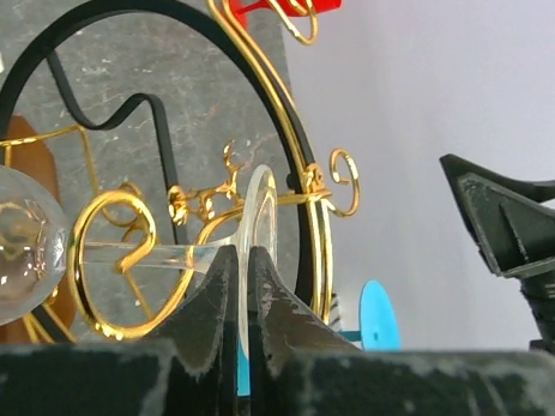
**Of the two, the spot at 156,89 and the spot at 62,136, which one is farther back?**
spot at 156,89

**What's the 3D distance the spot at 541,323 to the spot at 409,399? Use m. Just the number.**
0.458

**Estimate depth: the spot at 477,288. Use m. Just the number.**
0.834

